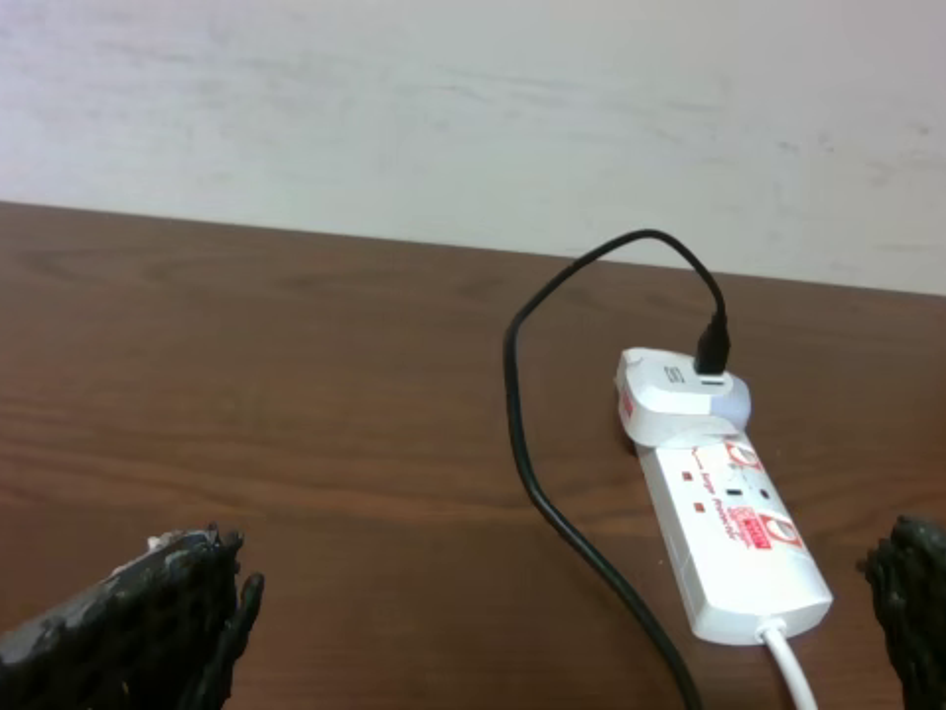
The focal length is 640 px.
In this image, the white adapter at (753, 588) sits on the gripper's right.
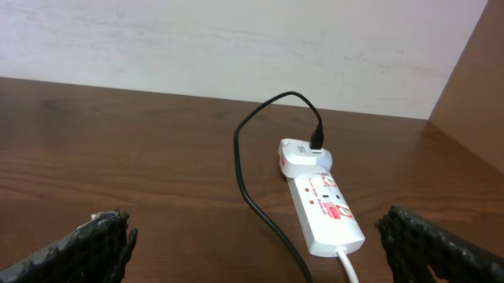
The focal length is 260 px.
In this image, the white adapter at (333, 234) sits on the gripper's right.
